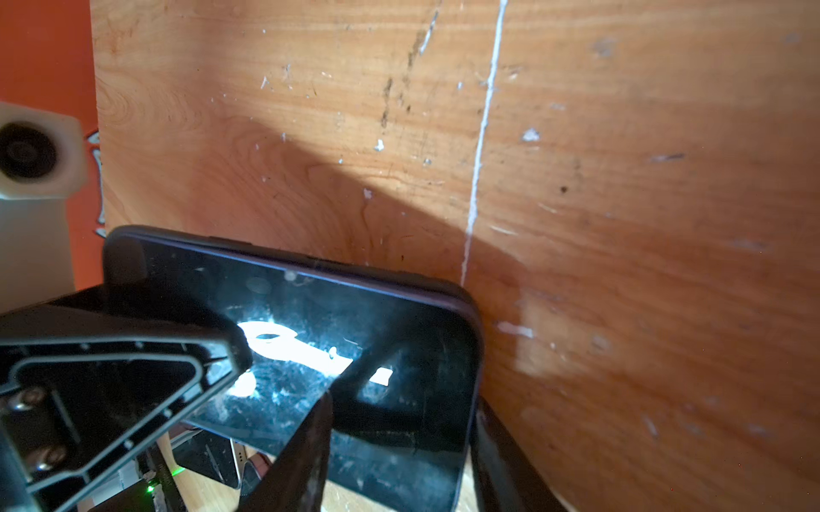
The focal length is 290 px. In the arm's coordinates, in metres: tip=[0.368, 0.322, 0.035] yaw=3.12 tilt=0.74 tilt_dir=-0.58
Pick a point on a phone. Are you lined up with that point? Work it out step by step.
Phone: at (355, 354)
Going straight down, the gripper lands at: (397, 411)
Gap right in the picture ≈ -0.012 m
Gap up in the picture ≈ 0.017 m
Picture right, in the arm's axes = (cos(yaw), sin(yaw)) = (cos(3.12), sin(3.12)) = (-1.000, 0.022)
Picture up, in the arm's axes = (-sin(yaw), cos(yaw)) = (-0.022, -1.000)
Move = gap right * picture right + gap up * picture up = -0.012 * (-1.000, 0.022) + 0.017 * (-0.022, -1.000) = (0.012, -0.017) m
Goal = tip + move = (0.368, 0.322) + (0.012, -0.017) = (0.380, 0.305) m
Distance to move = sqrt(0.012^2 + (-0.017)^2) = 0.021 m
Lined up (within 0.02 m)? 0.021 >= 0.02, so no
